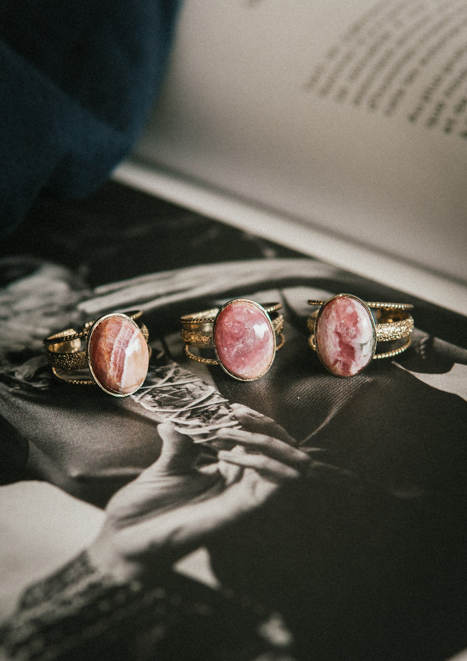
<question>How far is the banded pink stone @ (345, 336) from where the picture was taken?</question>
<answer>I'd estimate 13.9 centimetres.</answer>
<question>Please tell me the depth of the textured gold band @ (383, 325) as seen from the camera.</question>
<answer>14.3 centimetres or so.</answer>
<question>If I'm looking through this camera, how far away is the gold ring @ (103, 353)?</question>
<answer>Depth: 13.6 centimetres.</answer>
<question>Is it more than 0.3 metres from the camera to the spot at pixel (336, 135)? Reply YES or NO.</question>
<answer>NO</answer>
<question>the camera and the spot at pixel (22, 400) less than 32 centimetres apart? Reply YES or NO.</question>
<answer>YES</answer>
